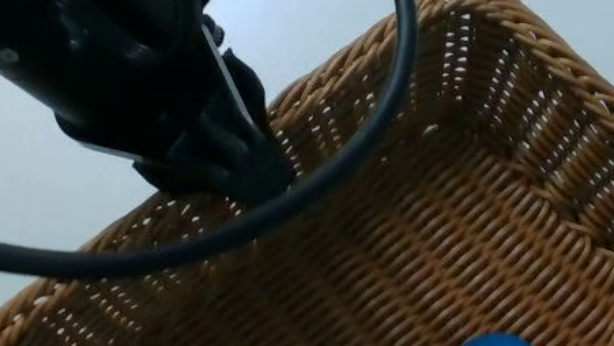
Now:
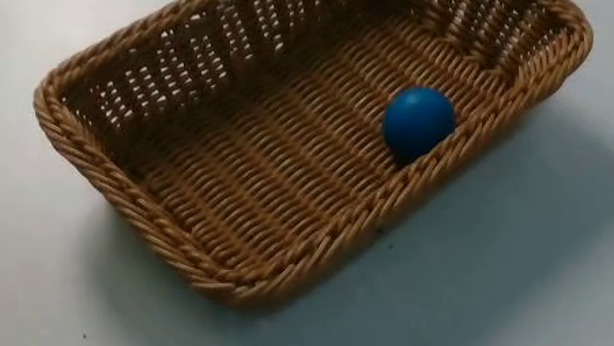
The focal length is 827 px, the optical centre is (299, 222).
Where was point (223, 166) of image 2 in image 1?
out of view
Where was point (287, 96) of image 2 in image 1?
[319, 287]
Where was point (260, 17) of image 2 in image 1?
hidden
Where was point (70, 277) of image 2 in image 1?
out of view
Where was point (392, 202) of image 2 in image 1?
out of view
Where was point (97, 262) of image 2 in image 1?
out of view
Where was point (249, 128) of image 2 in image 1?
[265, 345]
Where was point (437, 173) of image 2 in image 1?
out of view
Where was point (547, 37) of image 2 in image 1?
out of view
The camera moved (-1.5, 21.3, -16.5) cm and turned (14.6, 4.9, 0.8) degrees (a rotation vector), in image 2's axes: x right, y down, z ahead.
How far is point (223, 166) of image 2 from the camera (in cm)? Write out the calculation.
Same point in image 1: out of view, so can't triangulate
Depth by eye ≈ 50.5 cm
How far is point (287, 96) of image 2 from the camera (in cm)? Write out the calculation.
Same point in image 1: (319, 287)
Lens distortion: small
With the camera's turn undone = (319, 287) rotated by (-14.6, -4.9, -0.8) degrees = (249, 509)
Disparity in y = 509 - 96 = 413 px
Pixels from centre = 509 - 222 = 287 px
Depth = (focal length · move down - pixels from centre · move ahead) / disparity = (827 · 21.3 - 287 · (-16.5)) / 413 = (17615.1 - (-4735.5)) / 413 = 22350.6 / 413 = 54.1 cm
